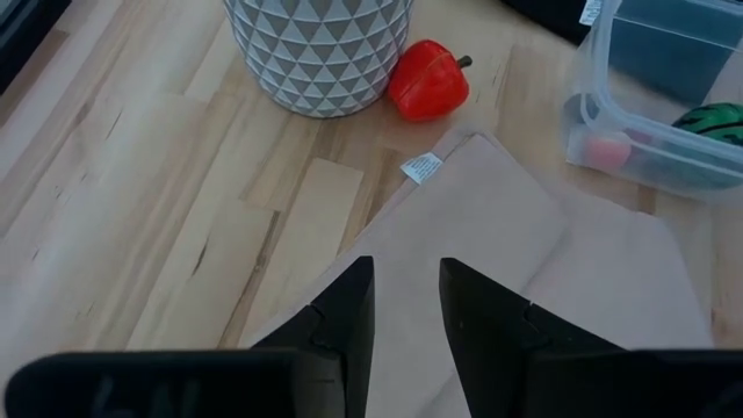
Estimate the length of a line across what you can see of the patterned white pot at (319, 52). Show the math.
Real span ≈ 10.9 cm
Opposite edges: (245, 59), (397, 59)
Apparent span = 397 - 245 = 152 px
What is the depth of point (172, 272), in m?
0.26
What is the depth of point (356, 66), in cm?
25.3
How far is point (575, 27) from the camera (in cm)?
34.5
